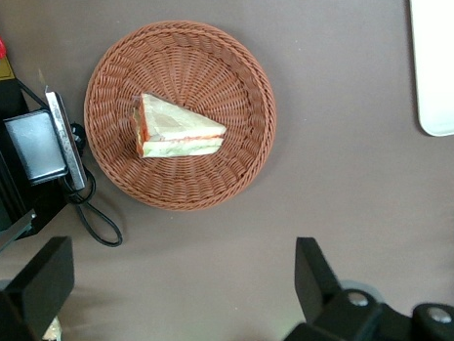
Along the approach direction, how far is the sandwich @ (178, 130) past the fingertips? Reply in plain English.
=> Along where the gripper points, the separation between its tips and the sandwich @ (178, 130) is 0.371 m.
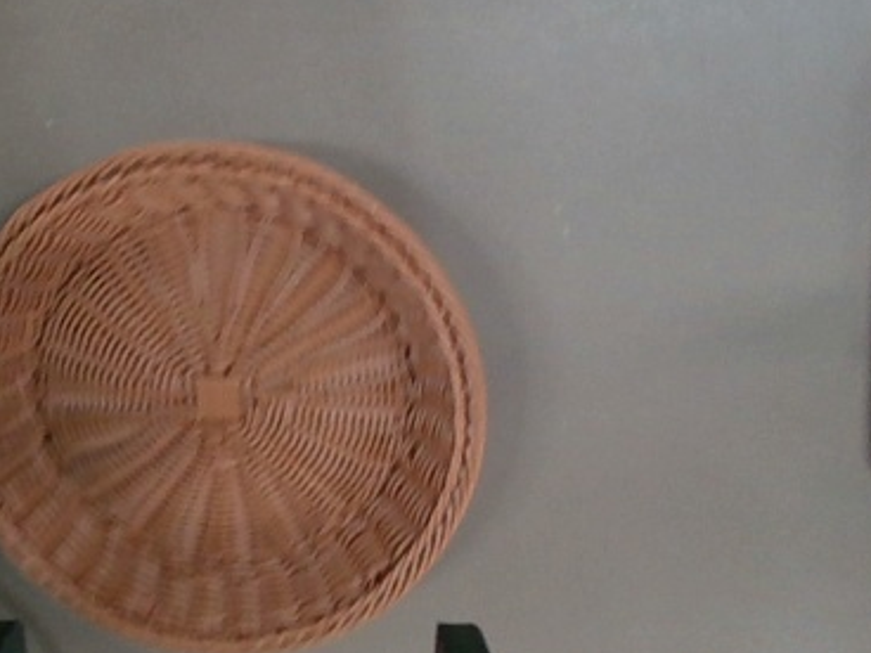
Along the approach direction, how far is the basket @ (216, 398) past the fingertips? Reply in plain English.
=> Along where the gripper points, the separation between its tips and the basket @ (216, 398) is 0.363 m.
